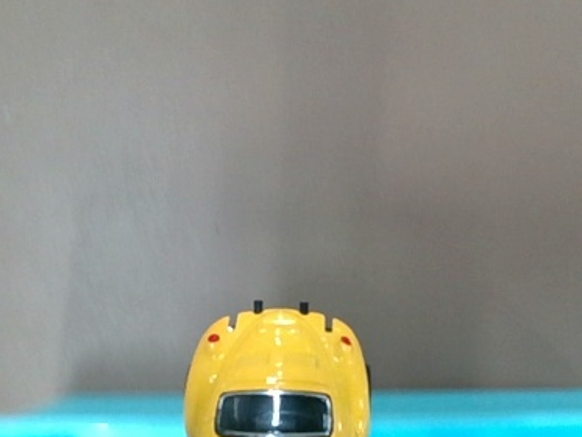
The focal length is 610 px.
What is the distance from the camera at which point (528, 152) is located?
342 millimetres

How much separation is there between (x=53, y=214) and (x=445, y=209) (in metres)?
0.205

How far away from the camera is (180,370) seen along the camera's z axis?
307 millimetres

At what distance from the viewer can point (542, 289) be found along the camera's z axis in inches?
13.18

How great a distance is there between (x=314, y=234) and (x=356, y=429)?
185 mm

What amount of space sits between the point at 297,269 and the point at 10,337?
0.148 m

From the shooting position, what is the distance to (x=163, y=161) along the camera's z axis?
317mm

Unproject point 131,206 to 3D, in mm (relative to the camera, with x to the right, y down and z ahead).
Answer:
(-81, -5, 313)

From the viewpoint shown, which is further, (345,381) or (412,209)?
(412,209)

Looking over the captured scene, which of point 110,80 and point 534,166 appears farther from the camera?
point 534,166

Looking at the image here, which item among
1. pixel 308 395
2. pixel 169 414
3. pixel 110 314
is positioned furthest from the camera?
pixel 110 314

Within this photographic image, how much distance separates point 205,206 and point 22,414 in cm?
13.8

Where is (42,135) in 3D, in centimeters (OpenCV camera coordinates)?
(-12.4, -4.1, 31.1)

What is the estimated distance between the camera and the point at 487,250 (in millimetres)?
333

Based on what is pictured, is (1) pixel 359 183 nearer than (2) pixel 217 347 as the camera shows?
No

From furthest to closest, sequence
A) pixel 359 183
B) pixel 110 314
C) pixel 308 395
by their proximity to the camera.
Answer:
pixel 359 183 > pixel 110 314 > pixel 308 395

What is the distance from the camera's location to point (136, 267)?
12.20 inches

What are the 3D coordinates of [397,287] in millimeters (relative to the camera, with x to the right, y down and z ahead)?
(58, 38, 325)

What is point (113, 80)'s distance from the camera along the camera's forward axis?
1.045 ft

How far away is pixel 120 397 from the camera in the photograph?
300 mm

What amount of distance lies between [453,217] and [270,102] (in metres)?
0.117

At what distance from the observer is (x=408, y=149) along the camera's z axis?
333 mm

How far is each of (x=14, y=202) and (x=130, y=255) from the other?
6.2 cm
